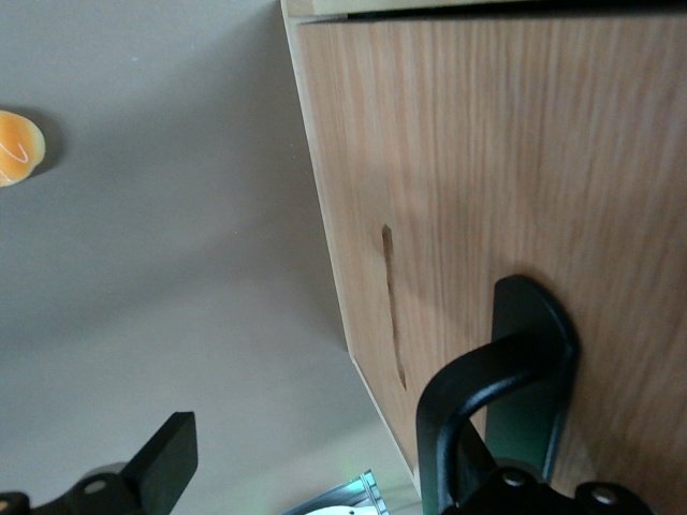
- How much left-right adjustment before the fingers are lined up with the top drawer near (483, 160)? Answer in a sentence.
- The sideways correction needed to align the end effector with the top drawer near (483, 160) is 5.2 centimetres right.
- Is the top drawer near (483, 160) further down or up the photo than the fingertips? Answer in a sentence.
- In the photo, the top drawer near (483, 160) appears further up.
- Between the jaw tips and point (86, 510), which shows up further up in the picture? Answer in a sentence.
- The jaw tips are further up in the picture.
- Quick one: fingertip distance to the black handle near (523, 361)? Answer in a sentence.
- The gap from the gripper tips to the black handle near (523, 361) is around 8.2 centimetres.
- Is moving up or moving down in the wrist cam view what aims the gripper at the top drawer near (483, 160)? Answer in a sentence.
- Seen from the hand camera, aiming at the top drawer near (483, 160) calls for a shift up.
